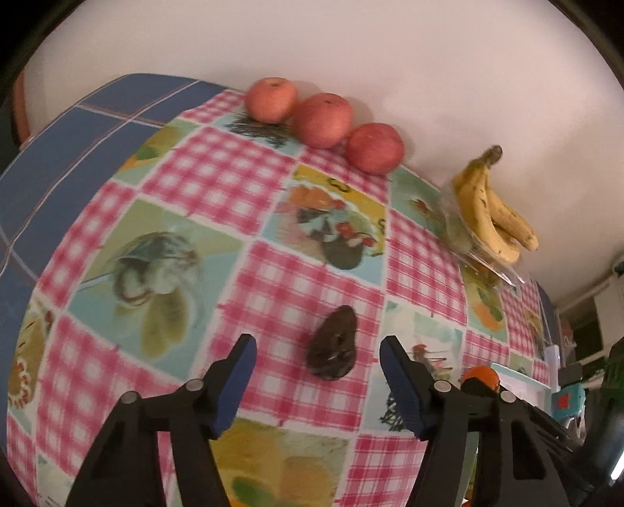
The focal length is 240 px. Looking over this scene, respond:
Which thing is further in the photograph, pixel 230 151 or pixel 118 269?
pixel 230 151

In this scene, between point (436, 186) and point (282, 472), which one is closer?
point (282, 472)

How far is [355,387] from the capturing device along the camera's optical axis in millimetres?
169

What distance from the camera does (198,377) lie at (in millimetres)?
132

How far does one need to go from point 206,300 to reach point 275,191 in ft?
0.40

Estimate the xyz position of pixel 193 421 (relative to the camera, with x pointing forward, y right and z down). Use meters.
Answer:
(0.055, -0.037, 0.044)

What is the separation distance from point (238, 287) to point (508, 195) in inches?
18.71

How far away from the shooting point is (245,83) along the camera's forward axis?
285 millimetres

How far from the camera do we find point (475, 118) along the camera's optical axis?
0.825 ft

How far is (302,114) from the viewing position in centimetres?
24.3

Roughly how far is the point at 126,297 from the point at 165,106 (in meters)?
0.28

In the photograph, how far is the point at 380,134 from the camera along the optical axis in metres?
0.25

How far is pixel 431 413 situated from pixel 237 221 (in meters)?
0.19

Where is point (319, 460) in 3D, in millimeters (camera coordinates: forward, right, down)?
(134, 2, 133)

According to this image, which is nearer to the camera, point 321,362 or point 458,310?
point 321,362

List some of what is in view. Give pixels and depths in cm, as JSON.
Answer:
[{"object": "dark wrinkled fruit", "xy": [332, 353], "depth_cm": 14.1}]

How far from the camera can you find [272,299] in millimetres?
175

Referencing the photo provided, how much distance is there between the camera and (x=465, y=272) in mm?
288
